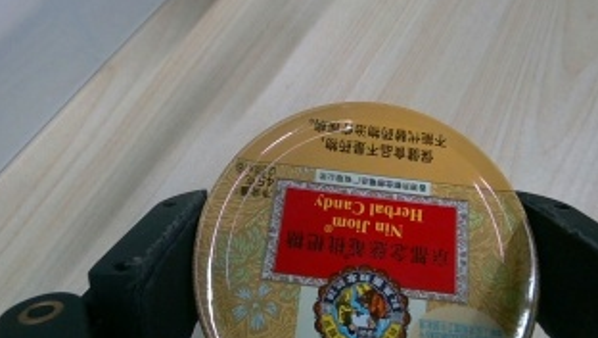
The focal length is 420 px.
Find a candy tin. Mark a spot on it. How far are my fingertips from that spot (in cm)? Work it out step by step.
Where the fingertips would meet: at (357, 218), depth ≈ 11.4 cm
Candy tin: at (365, 265), depth ≈ 7.6 cm
Ahead = object depth - fingertip depth = 7.6 - 11.4 = -3.8 cm
Right of the fingertips ≈ -0.2 cm
Down from the fingertips ≈ 0.6 cm
Straight-line distance = √(ahead² + right² + down²) = √((-3.8)² + (-0.2)² + 0.6²) = 3.9 cm
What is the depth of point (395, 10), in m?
0.19
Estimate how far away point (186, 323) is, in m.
0.08
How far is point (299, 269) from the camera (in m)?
0.08
